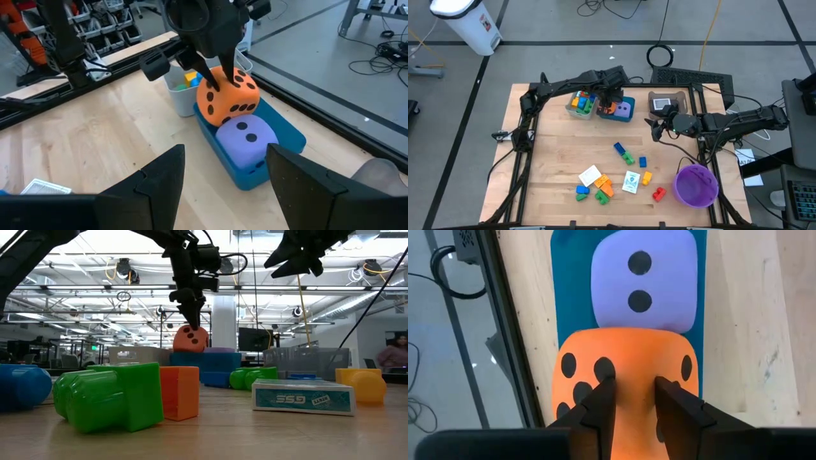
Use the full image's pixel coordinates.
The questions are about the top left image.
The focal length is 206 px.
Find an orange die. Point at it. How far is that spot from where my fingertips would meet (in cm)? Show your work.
Where the fingertips would meet: at (224, 151), depth ≈ 10.9 cm
Orange die: at (227, 96), depth ≈ 30.7 cm
Forward = object depth − fingertip depth = 30.7 − 10.9 = 19.8 cm
Right of the fingertips ≈ 2.4 cm
Down from the fingertips ≈ -4.8 cm
Total distance = √(forward² + right² + down²) = √(19.8² + 2.4² + (-4.8)²) = 20.5 cm
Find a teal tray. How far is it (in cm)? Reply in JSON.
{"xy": [284, 130], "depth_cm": 33.5}
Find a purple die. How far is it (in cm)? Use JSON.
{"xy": [245, 138], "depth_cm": 30.8}
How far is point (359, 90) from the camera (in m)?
1.691
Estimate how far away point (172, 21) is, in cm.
22.8
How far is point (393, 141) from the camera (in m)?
1.323
